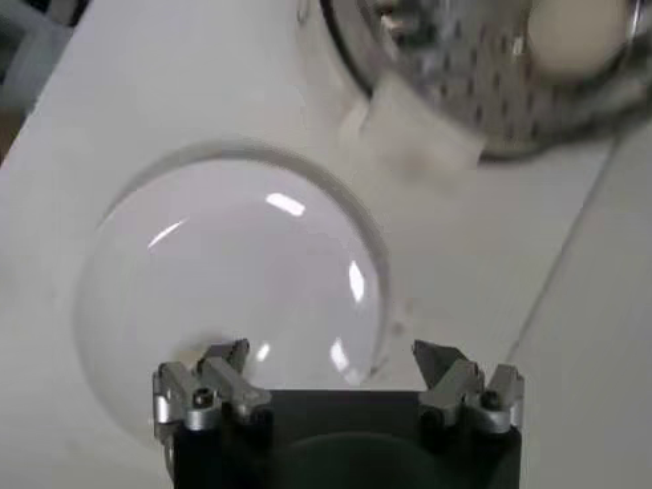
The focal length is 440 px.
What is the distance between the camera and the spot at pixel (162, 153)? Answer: approx. 0.44 meters
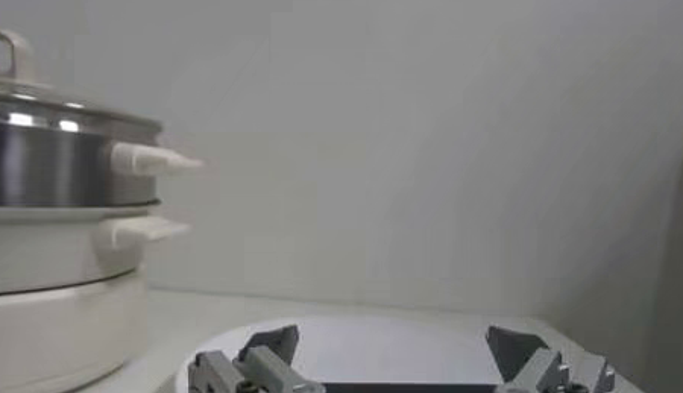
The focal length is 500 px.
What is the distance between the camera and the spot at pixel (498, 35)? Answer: approx. 0.73 meters
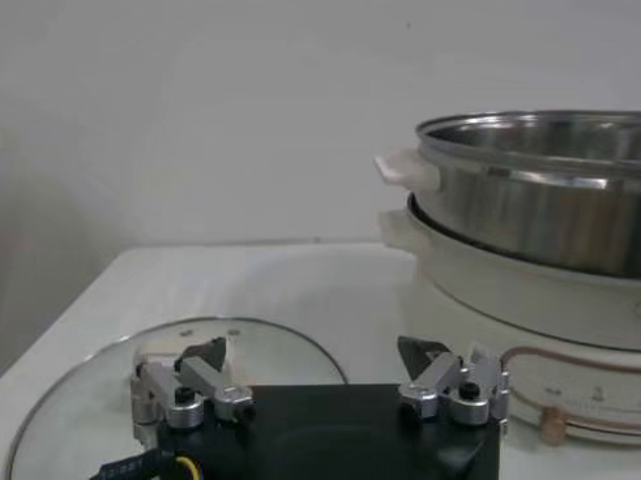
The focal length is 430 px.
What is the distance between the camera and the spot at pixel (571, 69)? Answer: approx. 0.65 meters
